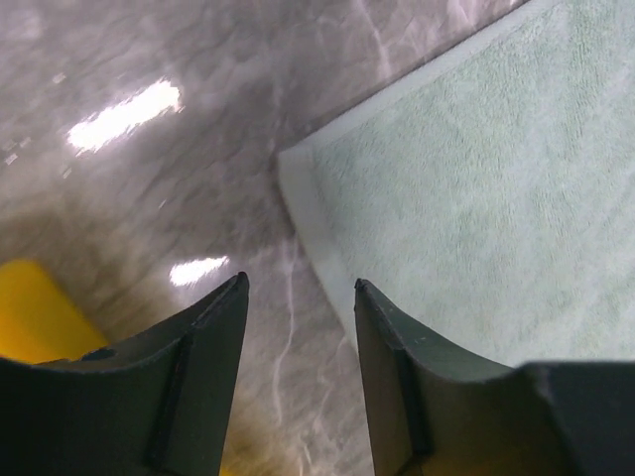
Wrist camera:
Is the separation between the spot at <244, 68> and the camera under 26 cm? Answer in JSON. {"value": true}
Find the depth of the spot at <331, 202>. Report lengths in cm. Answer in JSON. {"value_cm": 17.4}
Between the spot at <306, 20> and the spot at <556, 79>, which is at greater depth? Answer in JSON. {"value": "spot at <556, 79>"}
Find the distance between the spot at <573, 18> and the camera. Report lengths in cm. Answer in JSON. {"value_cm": 16.8}
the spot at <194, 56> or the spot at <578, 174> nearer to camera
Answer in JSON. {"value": "spot at <194, 56>"}
